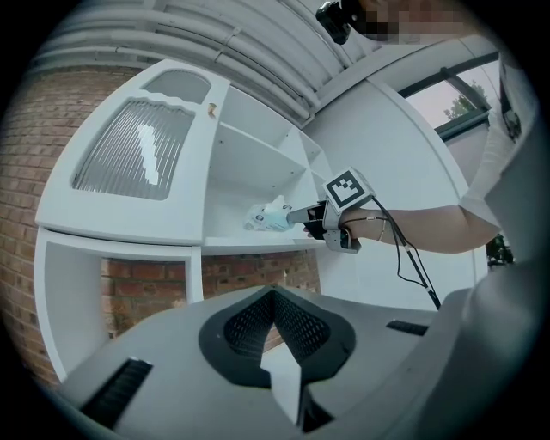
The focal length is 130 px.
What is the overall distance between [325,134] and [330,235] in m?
1.37

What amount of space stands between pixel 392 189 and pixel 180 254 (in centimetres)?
117.6

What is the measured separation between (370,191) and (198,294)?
0.33 metres

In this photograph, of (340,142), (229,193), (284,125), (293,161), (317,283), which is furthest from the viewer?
(340,142)

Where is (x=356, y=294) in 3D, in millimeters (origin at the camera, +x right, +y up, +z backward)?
(432, -395, -573)

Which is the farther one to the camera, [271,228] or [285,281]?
[285,281]

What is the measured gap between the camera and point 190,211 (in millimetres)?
180

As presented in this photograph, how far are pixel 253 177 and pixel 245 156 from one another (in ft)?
0.42

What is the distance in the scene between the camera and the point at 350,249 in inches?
9.04

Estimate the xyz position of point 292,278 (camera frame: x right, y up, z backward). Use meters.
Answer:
(0.101, -0.335, -0.713)

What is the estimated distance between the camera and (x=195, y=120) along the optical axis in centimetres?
22.3

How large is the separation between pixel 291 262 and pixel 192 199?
0.67m

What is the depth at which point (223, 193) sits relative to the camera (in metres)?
0.51

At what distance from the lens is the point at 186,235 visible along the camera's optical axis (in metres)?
0.17

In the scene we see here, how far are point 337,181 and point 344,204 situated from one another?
0.04 metres

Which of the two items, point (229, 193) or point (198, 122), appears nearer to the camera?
point (198, 122)

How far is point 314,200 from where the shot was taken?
19.54 inches

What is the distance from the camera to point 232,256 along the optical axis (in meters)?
0.52

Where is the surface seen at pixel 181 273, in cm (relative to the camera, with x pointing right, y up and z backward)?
(-32.2, -18.4, -37.2)

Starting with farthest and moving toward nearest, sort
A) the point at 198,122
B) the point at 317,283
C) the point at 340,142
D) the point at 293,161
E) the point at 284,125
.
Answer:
the point at 340,142 > the point at 317,283 > the point at 284,125 > the point at 293,161 > the point at 198,122

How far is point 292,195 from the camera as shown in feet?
1.90

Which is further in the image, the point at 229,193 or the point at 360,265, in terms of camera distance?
the point at 360,265

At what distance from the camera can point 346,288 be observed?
61.6 centimetres
